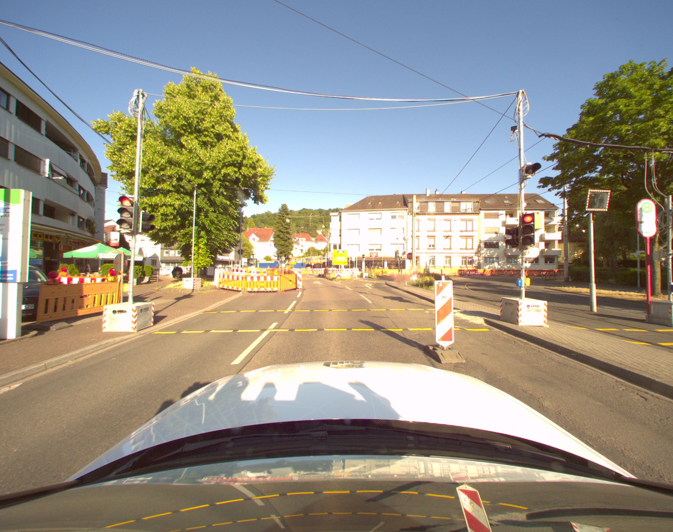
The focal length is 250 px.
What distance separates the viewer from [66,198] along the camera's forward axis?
1979 centimetres

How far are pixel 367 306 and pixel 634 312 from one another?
32.6 ft

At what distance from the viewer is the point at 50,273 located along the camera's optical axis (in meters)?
6.47

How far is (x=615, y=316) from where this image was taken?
825cm

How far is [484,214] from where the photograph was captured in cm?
4634

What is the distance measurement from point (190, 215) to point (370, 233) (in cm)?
3647

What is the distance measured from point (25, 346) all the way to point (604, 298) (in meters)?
21.3

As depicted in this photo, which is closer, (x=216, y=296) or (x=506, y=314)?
(x=506, y=314)

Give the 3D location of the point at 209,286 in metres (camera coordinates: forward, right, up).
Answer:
(16.46, -8.15, -1.31)

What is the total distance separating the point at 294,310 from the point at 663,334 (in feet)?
31.9

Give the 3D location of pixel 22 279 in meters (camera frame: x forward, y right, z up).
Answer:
(5.36, -6.49, -0.28)

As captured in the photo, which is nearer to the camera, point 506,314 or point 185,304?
point 506,314

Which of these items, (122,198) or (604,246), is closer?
(122,198)

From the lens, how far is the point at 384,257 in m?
47.0

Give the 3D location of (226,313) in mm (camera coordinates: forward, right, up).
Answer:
(8583, -3694, -1574)

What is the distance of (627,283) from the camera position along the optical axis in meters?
20.1

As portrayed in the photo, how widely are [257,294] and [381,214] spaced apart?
38.0 metres

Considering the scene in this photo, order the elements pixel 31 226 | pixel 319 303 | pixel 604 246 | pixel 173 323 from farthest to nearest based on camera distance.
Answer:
pixel 604 246
pixel 319 303
pixel 173 323
pixel 31 226

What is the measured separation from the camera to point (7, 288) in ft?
17.7

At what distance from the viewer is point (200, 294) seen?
13629 mm

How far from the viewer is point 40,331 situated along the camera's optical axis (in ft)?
18.8

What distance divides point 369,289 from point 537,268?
44.4 meters

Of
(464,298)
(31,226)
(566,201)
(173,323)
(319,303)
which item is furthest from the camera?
(566,201)
